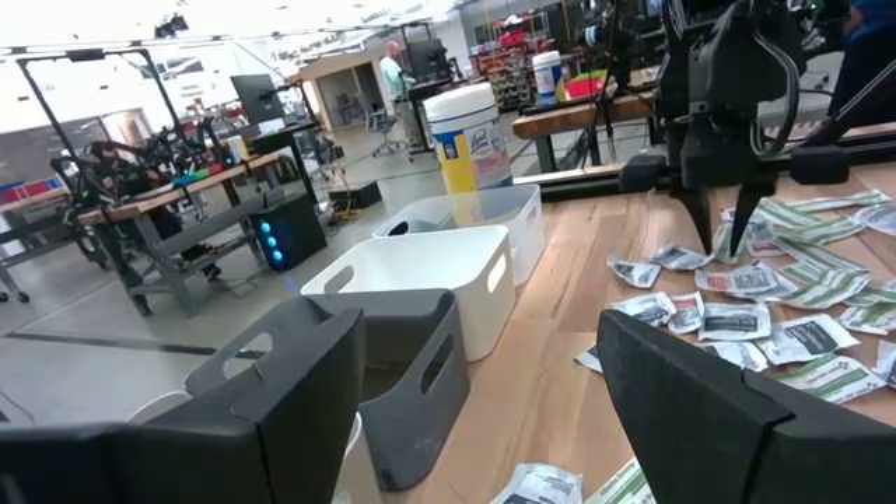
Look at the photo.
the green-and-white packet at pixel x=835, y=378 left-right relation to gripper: Right
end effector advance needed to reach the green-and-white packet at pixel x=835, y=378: 6 inches
